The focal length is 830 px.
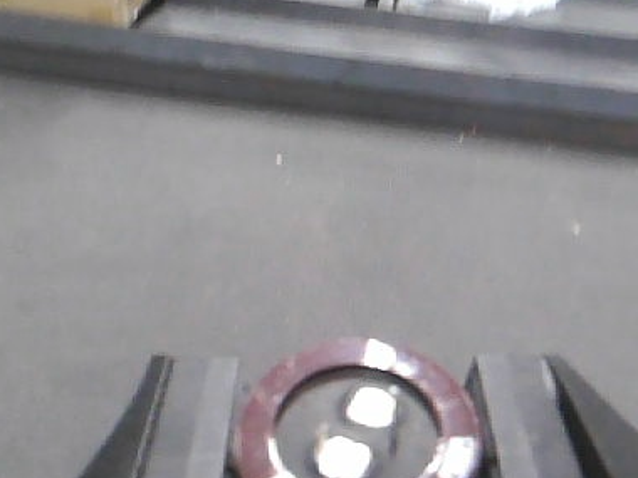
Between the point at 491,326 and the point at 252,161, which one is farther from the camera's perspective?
the point at 252,161

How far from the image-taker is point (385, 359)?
0.107 metres

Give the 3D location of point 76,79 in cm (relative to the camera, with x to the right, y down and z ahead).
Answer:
(-27.9, -18.4, 96.1)

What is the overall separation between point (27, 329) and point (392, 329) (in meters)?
0.272

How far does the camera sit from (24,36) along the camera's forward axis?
36.65 inches

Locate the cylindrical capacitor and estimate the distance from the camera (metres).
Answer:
(356, 460), 0.097 metres

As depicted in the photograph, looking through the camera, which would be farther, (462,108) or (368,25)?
(368,25)

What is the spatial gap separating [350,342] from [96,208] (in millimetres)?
683

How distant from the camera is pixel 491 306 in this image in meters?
0.686

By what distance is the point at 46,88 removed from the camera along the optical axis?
0.944 m

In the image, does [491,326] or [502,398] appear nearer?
[502,398]

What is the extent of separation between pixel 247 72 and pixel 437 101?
0.214 m

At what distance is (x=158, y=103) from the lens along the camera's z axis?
93.9 cm

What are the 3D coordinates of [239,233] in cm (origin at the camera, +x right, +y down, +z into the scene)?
(-7.1, -0.5, 74.6)

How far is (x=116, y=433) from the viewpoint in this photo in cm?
9.9

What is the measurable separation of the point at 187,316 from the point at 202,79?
373 mm

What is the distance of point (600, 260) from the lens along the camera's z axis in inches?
29.43

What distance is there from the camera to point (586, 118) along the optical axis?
90.0cm
